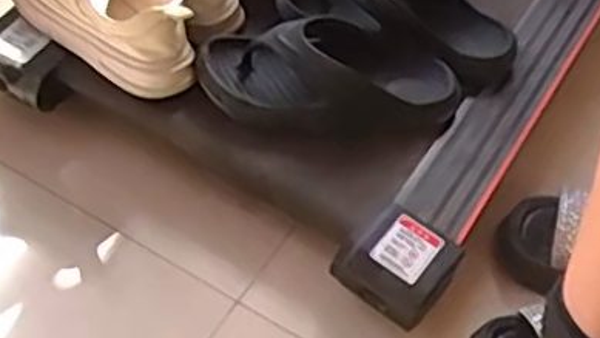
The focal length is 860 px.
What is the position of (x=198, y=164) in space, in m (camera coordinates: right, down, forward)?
(-0.110, -0.005, 0.934)

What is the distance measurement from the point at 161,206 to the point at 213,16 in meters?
0.22

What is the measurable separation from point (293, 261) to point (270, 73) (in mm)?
204

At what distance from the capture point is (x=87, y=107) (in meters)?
0.95

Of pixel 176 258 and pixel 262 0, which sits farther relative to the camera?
pixel 262 0

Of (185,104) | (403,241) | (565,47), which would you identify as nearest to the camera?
(403,241)

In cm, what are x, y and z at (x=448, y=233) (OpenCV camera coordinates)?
(14.5, 6.3, 84.5)

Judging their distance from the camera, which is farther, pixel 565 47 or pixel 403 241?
pixel 565 47

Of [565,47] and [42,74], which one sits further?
[565,47]

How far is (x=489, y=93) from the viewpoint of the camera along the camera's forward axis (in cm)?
97.5

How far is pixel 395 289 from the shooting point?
2.670 feet

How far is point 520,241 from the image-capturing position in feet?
2.98

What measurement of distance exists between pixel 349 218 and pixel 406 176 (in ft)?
0.26

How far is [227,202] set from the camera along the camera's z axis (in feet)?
3.04

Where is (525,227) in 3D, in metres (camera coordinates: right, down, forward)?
(0.240, 0.062, 0.916)

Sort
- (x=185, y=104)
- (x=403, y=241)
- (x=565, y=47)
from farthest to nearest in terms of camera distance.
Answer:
1. (x=565, y=47)
2. (x=185, y=104)
3. (x=403, y=241)

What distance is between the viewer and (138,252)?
2.926ft

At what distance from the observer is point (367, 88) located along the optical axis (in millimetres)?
927

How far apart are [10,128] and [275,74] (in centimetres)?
30.2

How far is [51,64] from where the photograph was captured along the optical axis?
935mm

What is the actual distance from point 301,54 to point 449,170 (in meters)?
0.20

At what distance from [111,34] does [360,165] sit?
0.29m

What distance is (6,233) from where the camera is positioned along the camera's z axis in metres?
0.90
